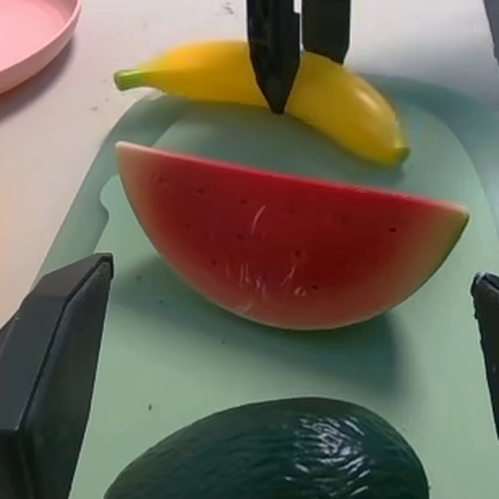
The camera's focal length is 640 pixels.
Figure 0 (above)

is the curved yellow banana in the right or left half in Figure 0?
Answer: Right.
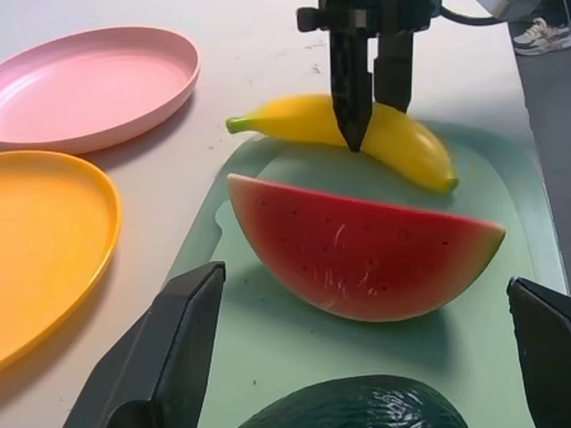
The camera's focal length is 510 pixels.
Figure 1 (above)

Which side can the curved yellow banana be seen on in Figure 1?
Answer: Right.
